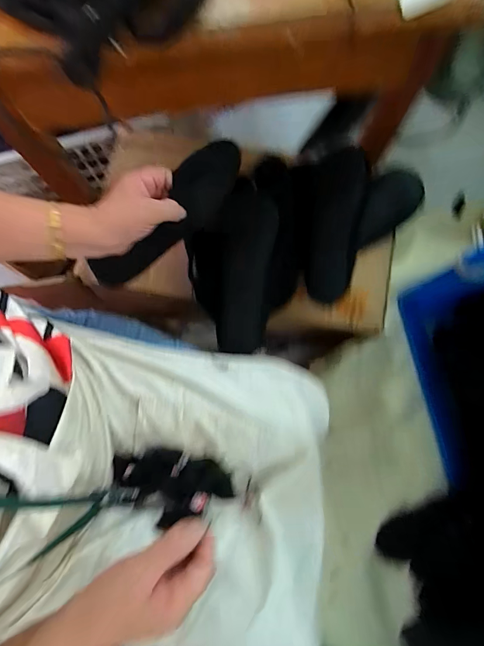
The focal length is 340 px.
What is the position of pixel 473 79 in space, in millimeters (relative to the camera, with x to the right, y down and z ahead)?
(648, -682, 938)

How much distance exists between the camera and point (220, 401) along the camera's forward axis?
402 millimetres

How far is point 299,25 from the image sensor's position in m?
0.363

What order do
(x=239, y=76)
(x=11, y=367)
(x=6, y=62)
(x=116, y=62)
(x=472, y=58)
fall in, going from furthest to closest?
(x=472, y=58)
(x=239, y=76)
(x=116, y=62)
(x=6, y=62)
(x=11, y=367)

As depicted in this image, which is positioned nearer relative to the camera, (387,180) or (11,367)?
(11,367)

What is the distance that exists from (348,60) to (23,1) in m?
0.348

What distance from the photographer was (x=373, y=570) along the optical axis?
80.1 cm

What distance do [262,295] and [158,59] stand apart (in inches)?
13.04

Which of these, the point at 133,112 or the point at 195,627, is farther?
the point at 133,112

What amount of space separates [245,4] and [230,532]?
1.963 ft

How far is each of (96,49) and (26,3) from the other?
0.227ft

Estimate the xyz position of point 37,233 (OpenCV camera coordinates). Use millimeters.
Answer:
(-209, -92, 345)

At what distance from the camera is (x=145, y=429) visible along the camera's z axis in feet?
1.345

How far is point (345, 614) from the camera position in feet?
2.620

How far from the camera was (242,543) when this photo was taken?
406 mm

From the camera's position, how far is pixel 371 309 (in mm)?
613

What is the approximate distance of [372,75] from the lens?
1.418ft

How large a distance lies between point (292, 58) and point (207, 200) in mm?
184

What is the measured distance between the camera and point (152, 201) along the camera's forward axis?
15.11 inches

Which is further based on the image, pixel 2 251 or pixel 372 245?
pixel 372 245

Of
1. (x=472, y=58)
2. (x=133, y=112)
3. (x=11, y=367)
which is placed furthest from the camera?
(x=472, y=58)

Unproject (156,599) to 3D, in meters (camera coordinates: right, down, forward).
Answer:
(-0.069, 0.221, 0.272)

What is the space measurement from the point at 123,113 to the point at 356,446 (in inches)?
32.02
